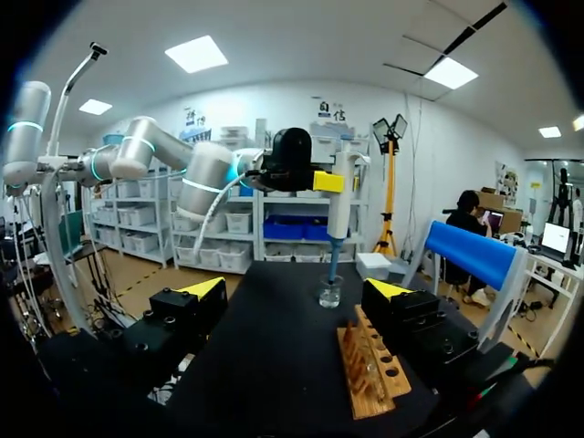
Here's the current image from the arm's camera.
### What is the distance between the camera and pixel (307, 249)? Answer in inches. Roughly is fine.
89 in

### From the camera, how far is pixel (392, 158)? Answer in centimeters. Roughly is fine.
175 cm

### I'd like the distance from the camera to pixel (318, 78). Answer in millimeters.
2233 mm

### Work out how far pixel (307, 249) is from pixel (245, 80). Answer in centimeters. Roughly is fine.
251 cm

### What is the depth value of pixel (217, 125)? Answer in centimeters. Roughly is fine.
239 cm

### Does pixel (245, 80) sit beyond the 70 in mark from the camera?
yes

